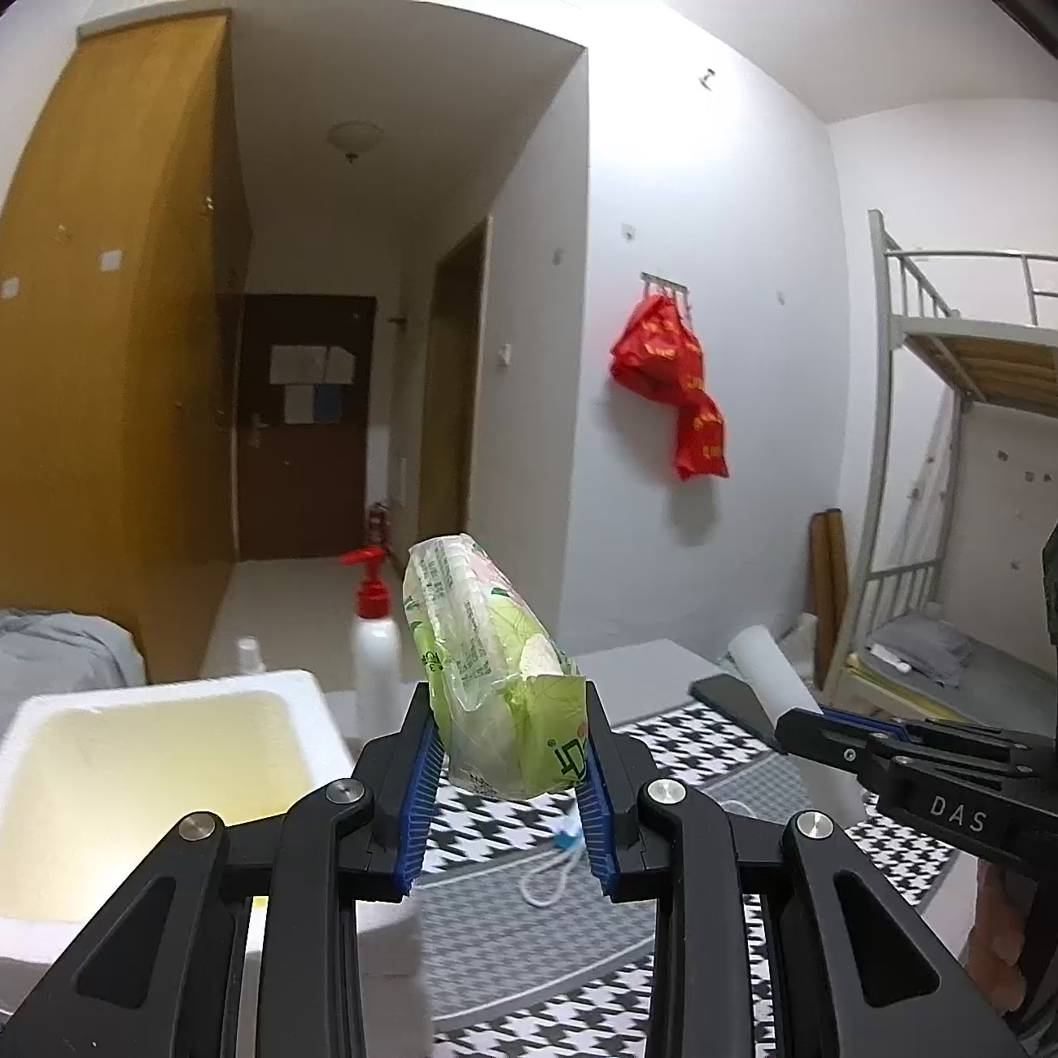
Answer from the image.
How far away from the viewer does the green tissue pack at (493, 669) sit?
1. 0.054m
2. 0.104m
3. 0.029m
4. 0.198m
2
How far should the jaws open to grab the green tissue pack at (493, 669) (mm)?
29mm.
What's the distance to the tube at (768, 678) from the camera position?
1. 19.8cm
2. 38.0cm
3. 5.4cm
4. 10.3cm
1
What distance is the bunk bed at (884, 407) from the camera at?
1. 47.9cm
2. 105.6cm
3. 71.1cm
2
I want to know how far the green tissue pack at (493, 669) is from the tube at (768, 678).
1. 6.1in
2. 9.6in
1
